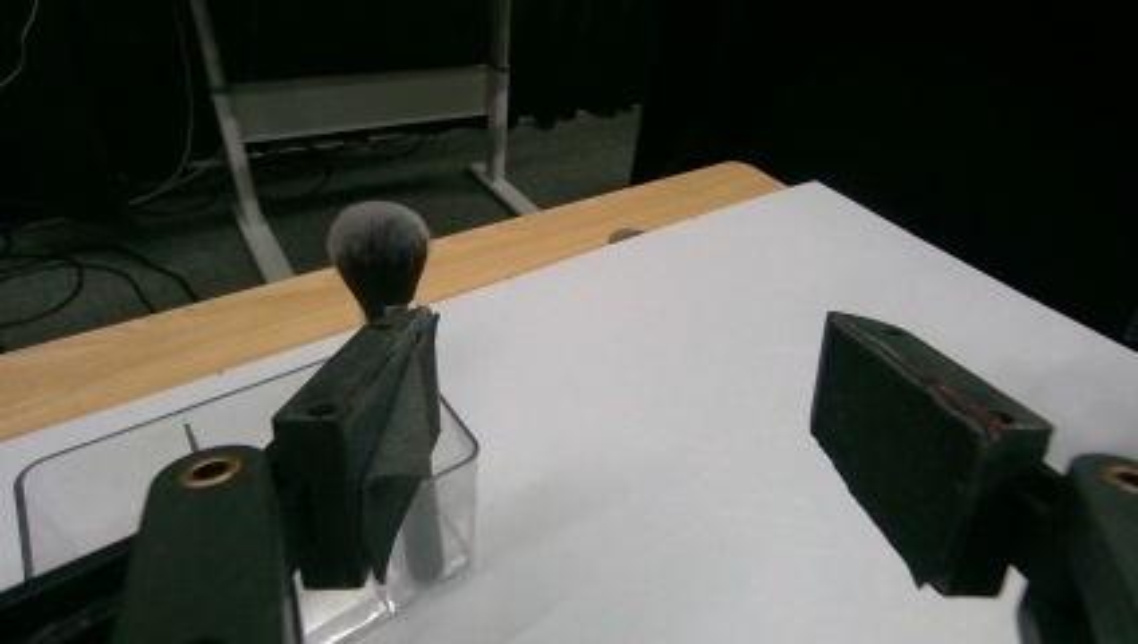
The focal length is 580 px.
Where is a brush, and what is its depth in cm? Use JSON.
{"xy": [382, 250], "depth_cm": 20.2}
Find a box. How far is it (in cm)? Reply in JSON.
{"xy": [81, 492], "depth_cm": 18.6}
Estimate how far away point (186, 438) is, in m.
0.201
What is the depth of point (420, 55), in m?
1.681
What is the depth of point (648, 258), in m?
0.487
